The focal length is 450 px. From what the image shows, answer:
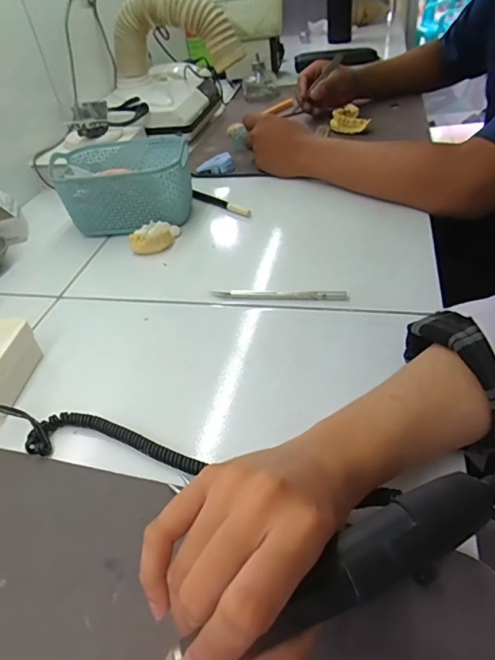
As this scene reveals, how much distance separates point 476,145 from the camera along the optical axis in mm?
479

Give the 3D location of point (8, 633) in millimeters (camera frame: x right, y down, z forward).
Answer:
(-133, 169, 253)

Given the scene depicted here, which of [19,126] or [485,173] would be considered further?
[19,126]

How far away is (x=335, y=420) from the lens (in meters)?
0.275

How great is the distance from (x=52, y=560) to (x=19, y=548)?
0.027 meters

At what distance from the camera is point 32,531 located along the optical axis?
0.299m

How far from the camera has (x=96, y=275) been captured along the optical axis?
67.4 cm

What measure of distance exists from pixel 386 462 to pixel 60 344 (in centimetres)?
33.4

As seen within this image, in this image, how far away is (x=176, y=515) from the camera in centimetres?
20.4

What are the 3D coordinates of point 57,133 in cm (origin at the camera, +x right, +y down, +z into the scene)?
(-31.9, -32.9, 76.7)

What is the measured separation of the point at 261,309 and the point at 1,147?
551 millimetres

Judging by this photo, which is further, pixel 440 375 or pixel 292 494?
pixel 440 375

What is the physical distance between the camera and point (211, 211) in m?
0.636

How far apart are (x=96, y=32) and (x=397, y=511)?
976 mm

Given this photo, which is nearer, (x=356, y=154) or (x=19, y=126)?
(x=356, y=154)

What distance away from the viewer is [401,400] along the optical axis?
27.0 cm

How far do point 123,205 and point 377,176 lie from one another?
0.313m

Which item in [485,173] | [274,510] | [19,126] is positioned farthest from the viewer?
[19,126]

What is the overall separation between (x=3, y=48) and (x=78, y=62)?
0.486ft

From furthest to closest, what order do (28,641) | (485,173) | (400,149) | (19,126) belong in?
1. (19,126)
2. (400,149)
3. (485,173)
4. (28,641)

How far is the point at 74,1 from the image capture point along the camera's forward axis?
0.791 metres

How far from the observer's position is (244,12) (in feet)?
3.250

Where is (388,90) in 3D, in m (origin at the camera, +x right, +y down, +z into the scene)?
(0.271, -0.460, 0.875)
